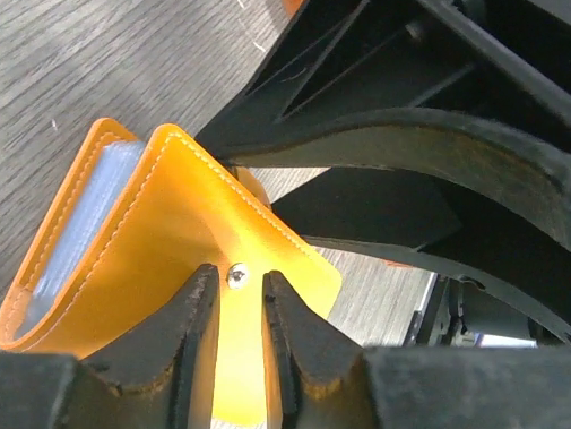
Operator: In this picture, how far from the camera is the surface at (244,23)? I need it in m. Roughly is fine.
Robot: 0.21 metres
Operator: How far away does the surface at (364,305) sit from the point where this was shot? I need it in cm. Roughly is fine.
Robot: 31 centimetres
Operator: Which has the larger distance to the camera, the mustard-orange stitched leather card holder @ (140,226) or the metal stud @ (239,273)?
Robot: the metal stud
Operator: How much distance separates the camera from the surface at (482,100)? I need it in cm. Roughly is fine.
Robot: 10 centimetres
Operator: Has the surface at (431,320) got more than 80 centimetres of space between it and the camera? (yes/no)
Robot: no
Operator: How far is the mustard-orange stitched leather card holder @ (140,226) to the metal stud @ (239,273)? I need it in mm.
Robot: 41 millimetres
